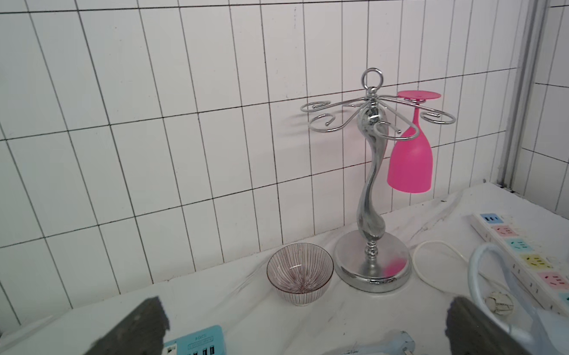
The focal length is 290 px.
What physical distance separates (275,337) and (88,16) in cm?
50.8

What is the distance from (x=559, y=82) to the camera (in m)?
0.61

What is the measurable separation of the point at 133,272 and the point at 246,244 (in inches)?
8.23

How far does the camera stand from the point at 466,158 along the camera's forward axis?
724 millimetres

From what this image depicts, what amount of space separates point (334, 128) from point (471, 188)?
0.46 m

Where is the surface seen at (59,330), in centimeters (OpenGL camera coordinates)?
(-35.6, -22.3, -50.4)

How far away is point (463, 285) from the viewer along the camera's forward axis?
1.653 feet

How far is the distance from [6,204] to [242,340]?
40.5 cm

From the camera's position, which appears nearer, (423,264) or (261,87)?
(261,87)

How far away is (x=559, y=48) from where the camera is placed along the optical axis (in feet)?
1.96

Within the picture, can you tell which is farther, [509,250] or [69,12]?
[509,250]

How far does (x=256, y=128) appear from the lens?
0.54 m

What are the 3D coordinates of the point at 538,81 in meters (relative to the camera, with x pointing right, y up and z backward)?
(0.616, 0.220, -0.655)

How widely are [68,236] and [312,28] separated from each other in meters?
0.53

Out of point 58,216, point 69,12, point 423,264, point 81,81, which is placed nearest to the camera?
point 69,12

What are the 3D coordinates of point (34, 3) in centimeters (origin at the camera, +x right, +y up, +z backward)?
(-32.6, 21.4, -37.4)

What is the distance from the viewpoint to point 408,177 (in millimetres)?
519

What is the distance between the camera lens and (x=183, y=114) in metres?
0.49

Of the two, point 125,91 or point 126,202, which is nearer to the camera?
point 125,91

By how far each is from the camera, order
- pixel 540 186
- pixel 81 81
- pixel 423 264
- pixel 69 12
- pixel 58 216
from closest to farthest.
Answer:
pixel 69 12
pixel 81 81
pixel 58 216
pixel 423 264
pixel 540 186

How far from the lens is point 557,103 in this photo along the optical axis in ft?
2.07

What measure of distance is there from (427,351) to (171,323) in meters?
0.39

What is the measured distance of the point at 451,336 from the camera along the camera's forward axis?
9.4cm
